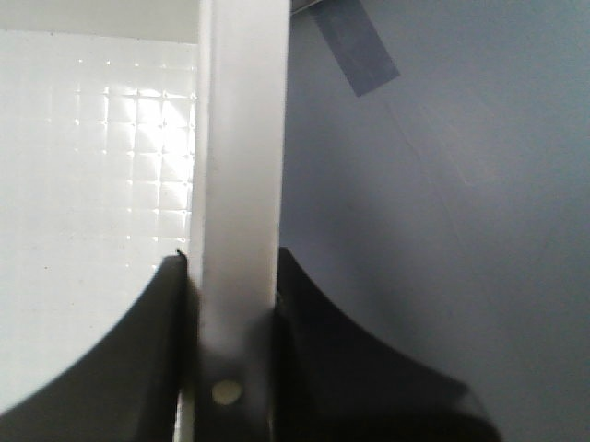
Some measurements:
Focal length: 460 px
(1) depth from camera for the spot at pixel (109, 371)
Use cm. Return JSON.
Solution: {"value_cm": 7.2}
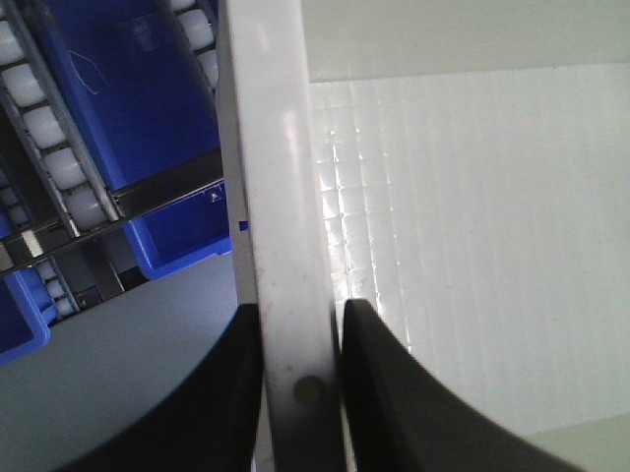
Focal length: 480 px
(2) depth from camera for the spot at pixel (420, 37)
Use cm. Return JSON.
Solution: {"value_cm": 27.0}
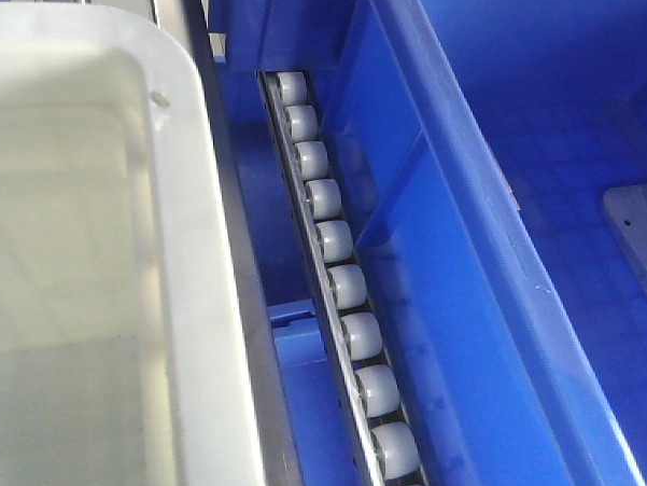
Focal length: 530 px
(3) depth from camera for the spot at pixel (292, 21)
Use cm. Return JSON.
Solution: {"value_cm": 39.3}
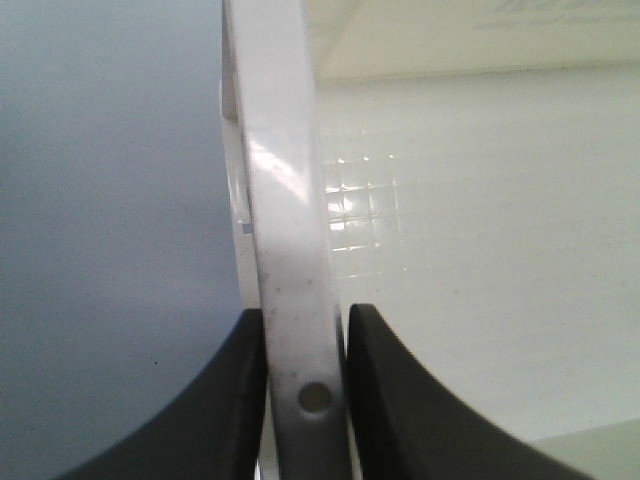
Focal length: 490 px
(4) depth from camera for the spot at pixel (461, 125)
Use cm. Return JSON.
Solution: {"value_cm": 33.4}
